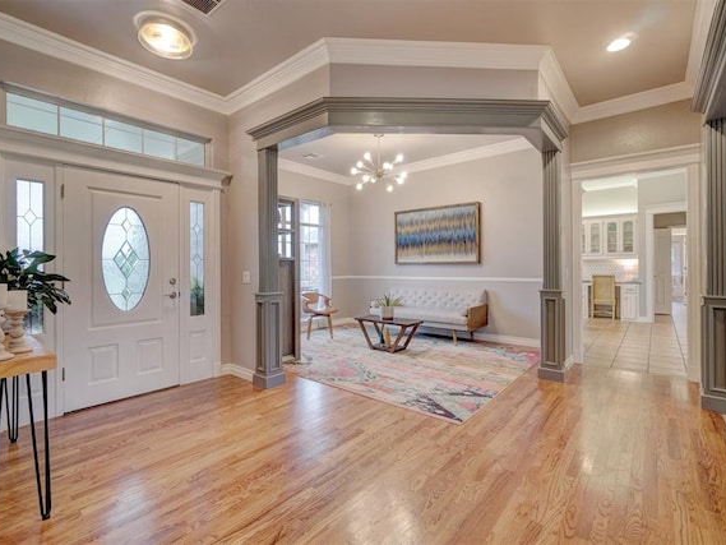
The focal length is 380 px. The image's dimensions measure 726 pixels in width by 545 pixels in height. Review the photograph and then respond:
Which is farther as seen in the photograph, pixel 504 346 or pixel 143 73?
pixel 504 346

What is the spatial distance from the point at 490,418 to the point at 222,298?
2915 mm

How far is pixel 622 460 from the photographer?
2422mm

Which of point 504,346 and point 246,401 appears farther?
point 504,346

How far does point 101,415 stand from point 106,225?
1600 millimetres

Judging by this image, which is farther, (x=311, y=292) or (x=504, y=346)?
(x=311, y=292)

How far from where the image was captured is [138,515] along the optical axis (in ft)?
6.11

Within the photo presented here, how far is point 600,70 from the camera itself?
11.7ft

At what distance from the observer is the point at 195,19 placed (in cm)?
277

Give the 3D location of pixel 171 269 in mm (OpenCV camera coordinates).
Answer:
(-1889, -26, 3706)

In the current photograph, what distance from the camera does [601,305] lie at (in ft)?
28.7

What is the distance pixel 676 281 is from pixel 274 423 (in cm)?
1563

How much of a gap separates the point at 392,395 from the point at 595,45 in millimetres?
3444

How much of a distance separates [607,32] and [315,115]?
2379mm

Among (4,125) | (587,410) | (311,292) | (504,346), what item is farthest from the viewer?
(311,292)

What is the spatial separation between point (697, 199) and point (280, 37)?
4197 millimetres

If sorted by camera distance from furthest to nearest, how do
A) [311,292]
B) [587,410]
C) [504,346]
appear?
[311,292]
[504,346]
[587,410]

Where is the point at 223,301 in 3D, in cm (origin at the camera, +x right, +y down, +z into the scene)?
(-154, 32, 417)

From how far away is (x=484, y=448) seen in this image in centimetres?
257

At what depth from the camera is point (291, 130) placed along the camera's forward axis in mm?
3472

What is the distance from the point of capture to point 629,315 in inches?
324

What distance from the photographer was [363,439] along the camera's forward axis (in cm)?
268

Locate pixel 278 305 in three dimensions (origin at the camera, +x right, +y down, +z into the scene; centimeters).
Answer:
(-87, 34, 391)
